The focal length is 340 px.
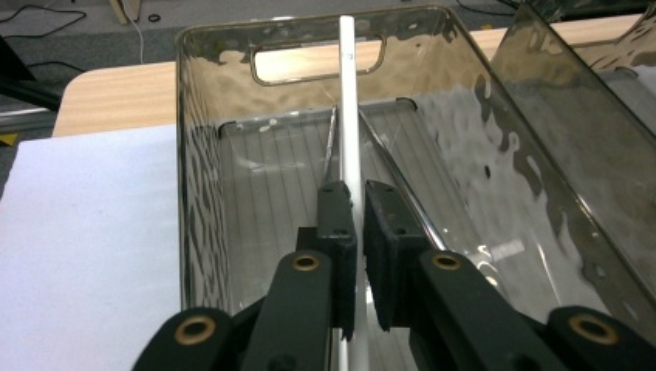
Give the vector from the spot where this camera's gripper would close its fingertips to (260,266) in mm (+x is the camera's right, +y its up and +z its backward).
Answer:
(-47, -38, -74)

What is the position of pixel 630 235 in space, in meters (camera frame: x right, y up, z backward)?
(0.151, -0.025, -0.166)

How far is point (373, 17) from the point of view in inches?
7.72

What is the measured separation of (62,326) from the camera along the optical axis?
17.0 centimetres

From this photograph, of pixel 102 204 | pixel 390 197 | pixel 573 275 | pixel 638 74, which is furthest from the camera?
pixel 638 74

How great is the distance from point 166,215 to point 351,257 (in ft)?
0.539

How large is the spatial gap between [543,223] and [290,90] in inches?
6.71

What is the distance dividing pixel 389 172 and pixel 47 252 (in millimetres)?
208

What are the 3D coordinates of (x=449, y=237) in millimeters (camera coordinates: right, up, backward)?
(73, -31, -201)

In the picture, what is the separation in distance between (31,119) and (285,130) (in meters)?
1.233

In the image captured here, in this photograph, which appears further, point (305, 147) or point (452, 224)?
point (305, 147)

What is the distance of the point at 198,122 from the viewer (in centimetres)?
17.8

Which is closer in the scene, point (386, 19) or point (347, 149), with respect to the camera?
point (347, 149)

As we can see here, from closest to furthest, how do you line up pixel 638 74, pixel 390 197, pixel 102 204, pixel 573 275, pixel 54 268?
pixel 390 197
pixel 573 275
pixel 54 268
pixel 102 204
pixel 638 74

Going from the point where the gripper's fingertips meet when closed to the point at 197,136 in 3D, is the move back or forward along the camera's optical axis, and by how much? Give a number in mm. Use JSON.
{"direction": "forward", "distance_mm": 52}

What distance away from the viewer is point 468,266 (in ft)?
0.226

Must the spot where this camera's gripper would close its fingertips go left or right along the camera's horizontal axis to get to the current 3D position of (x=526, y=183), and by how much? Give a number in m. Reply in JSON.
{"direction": "right", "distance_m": 0.084}

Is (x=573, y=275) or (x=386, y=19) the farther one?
(x=386, y=19)

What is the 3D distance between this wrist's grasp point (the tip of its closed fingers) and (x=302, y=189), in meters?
0.105

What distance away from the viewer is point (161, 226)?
0.201 metres

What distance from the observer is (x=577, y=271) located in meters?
0.138

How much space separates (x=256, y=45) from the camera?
0.198 meters

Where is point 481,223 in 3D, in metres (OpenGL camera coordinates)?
(0.090, -0.022, -0.196)

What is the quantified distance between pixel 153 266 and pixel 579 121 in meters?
0.250

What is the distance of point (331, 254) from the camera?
0.254 feet

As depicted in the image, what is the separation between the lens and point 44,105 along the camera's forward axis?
3.412 ft

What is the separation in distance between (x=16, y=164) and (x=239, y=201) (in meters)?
0.152
